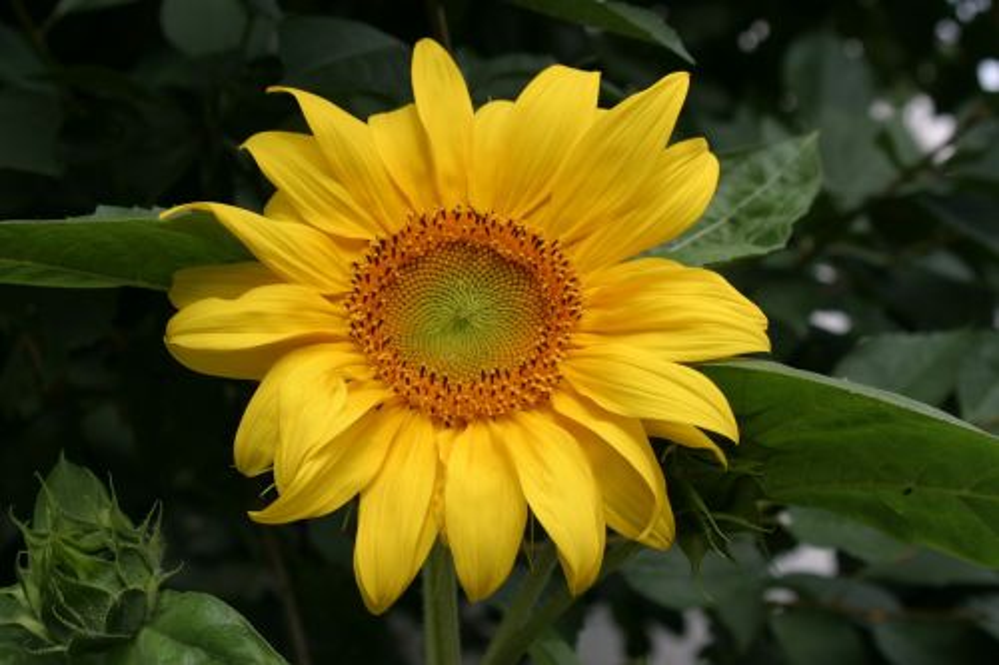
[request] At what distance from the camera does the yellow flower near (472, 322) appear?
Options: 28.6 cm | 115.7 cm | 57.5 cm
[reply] 57.5 cm
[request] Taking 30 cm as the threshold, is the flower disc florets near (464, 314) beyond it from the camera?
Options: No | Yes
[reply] Yes
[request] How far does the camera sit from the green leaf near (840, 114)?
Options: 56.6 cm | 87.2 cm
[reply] 87.2 cm
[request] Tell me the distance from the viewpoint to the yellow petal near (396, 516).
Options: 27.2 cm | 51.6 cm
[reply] 51.6 cm
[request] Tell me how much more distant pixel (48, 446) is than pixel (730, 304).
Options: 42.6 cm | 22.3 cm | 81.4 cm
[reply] 22.3 cm
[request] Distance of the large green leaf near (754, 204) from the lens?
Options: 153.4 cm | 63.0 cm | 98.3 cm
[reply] 63.0 cm
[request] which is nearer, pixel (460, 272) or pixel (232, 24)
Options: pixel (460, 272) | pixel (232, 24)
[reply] pixel (460, 272)
